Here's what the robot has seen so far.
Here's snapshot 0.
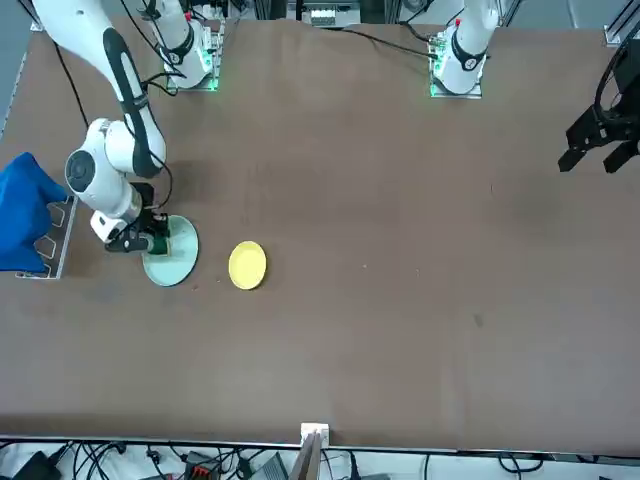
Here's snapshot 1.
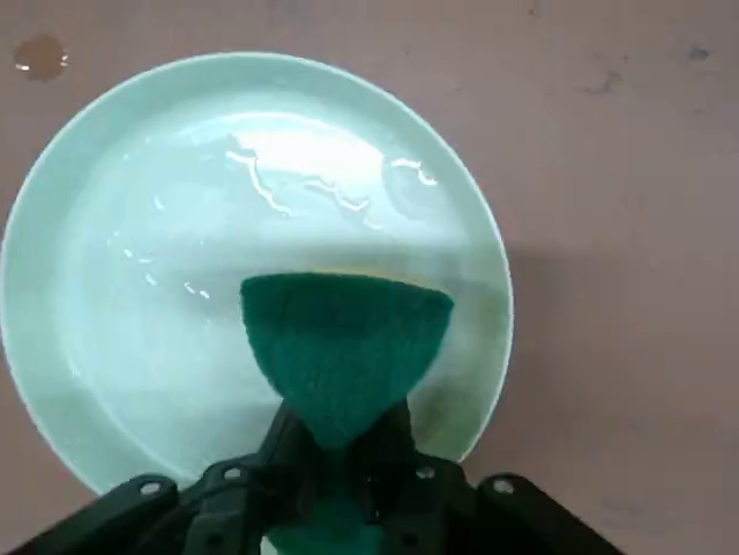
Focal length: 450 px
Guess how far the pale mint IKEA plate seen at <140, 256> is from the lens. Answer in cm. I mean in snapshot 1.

17.2cm

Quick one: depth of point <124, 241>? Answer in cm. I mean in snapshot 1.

17.1cm

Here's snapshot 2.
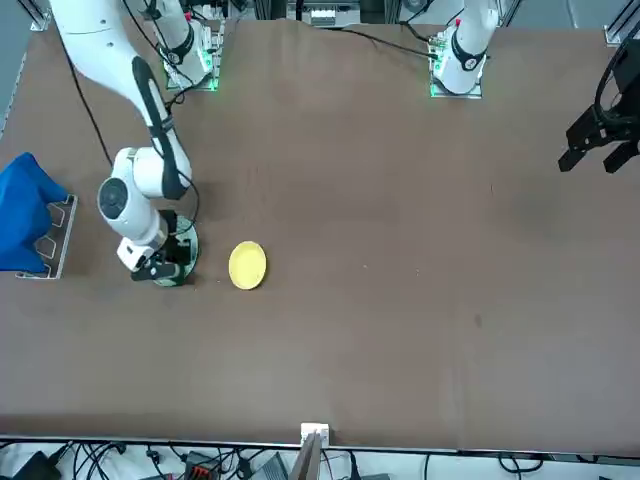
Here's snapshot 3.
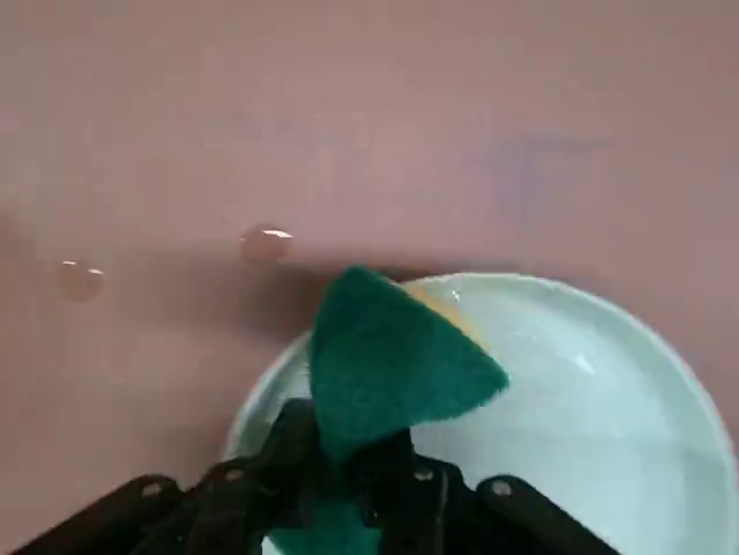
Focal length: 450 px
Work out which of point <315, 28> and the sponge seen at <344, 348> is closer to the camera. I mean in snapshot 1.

the sponge seen at <344, 348>

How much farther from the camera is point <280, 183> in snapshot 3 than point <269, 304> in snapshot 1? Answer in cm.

3.7cm

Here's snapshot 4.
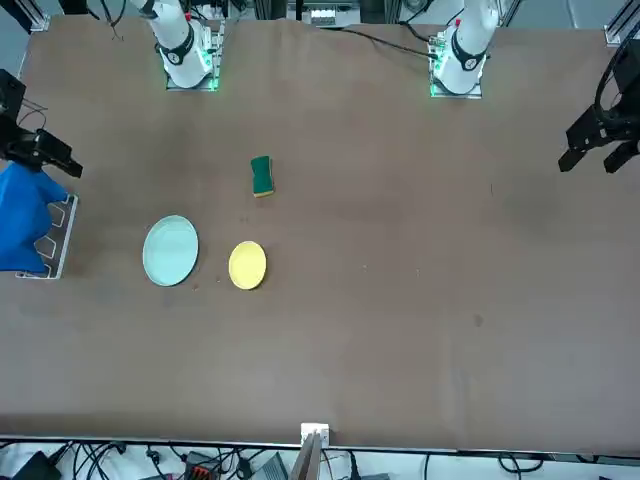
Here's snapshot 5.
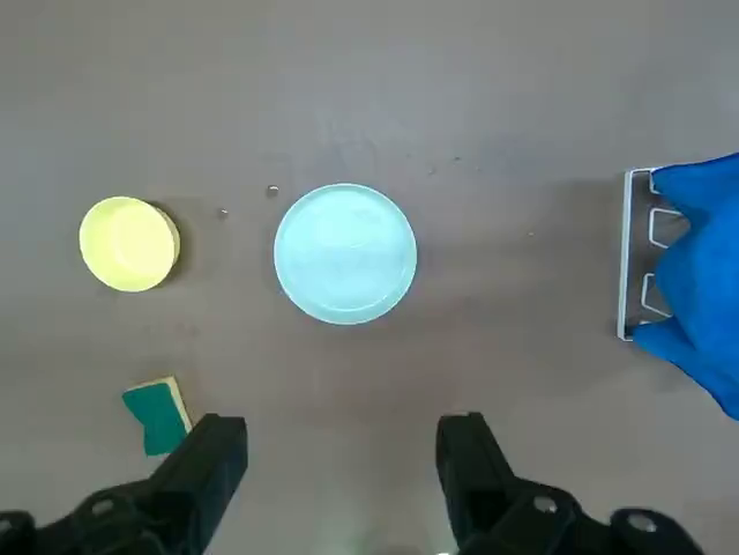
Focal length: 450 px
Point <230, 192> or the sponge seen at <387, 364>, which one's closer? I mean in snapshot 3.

the sponge seen at <387, 364>

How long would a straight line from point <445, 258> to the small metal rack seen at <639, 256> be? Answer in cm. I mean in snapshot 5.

25.5cm

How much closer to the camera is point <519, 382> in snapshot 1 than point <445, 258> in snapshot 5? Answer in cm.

41.1cm

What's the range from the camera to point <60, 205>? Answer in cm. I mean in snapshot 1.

16.1cm

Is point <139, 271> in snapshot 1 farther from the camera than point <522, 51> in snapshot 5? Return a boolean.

false

